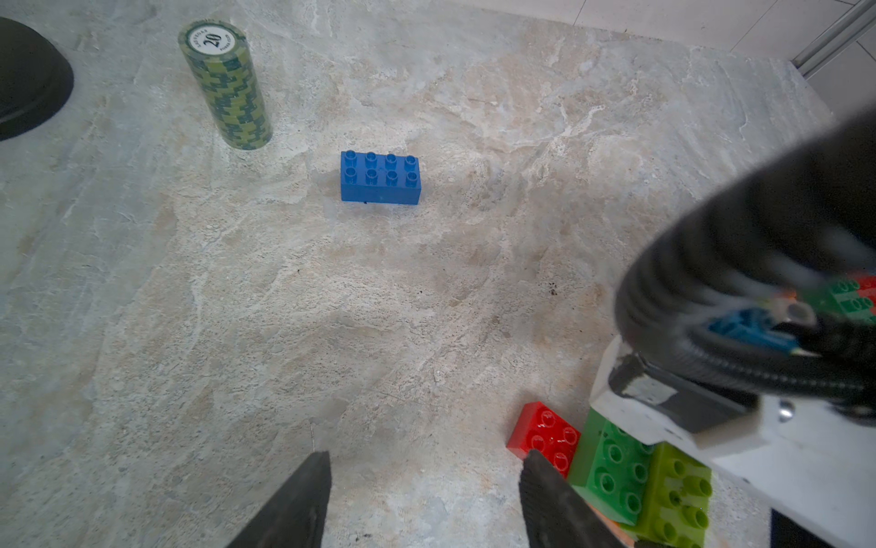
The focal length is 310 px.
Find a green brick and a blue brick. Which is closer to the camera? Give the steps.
Green brick: pixel (609, 463), depth ~ 15.9 cm
Blue brick: pixel (378, 179), depth ~ 23.6 cm
Compare the depths: 15.9 < 23.6
Answer: green brick
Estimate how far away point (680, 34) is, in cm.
46.9
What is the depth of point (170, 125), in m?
0.242
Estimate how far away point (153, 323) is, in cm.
18.6
